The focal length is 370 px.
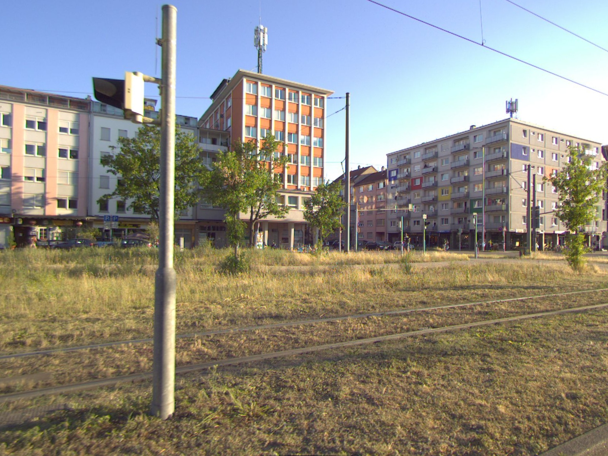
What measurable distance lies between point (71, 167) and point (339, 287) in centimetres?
4709

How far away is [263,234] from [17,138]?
1215 inches

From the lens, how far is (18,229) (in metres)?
44.2

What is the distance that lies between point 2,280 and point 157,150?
39.0 ft

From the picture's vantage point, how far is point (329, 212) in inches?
887

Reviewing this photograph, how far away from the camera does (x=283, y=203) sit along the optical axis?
170 feet

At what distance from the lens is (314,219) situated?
21913 mm

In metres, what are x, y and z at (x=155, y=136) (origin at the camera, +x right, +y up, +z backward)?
(-1.15, 0.68, -2.93)

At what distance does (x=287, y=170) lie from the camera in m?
52.5

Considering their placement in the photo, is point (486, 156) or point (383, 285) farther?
point (486, 156)

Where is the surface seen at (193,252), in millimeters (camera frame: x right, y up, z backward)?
(-6169, -1343, -20935)

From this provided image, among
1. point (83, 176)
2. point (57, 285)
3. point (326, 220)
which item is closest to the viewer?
point (57, 285)

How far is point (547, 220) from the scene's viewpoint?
2614 inches

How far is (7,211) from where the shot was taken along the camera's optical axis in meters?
43.0

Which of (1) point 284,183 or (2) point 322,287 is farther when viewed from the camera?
(1) point 284,183

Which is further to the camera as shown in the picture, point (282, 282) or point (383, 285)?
point (282, 282)

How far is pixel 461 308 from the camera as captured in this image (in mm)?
7918

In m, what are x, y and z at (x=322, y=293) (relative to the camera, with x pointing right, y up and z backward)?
(0.49, -1.63, -9.55)

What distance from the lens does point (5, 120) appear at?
46.7 meters

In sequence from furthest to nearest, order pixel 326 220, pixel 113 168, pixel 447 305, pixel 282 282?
pixel 113 168, pixel 326 220, pixel 282 282, pixel 447 305

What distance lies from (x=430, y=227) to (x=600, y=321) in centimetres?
7102

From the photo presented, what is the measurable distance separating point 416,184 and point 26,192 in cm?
6650

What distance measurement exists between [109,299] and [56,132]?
46.5 m
